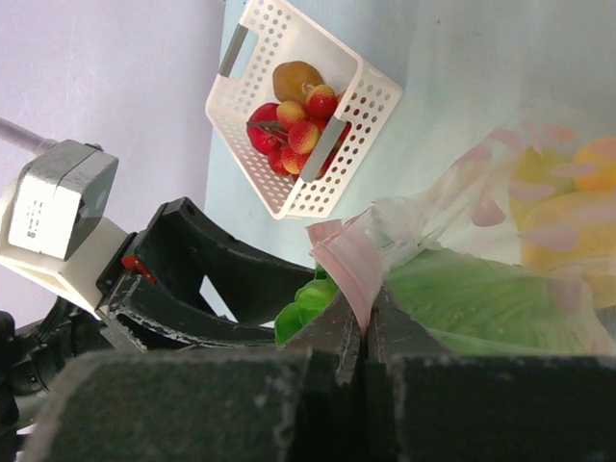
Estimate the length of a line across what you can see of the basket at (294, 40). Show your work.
Actual size ≈ 23.2 cm
Edges: (246, 176), (332, 36)
Apparent size = √((332 − 246)² + (176 − 36)²) = 164 px
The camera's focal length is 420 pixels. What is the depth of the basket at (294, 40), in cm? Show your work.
Depth = focal length × actual size ÷ apparent size = 420 × 23.2 ÷ 164 = 59.4 cm
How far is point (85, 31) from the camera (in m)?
0.694
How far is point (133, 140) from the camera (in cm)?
75.6
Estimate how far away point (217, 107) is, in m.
0.657
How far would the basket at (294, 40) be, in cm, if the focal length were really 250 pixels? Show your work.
Depth = focal length × actual size ÷ apparent size = 250 × 23.2 ÷ 164 = 35.4 cm
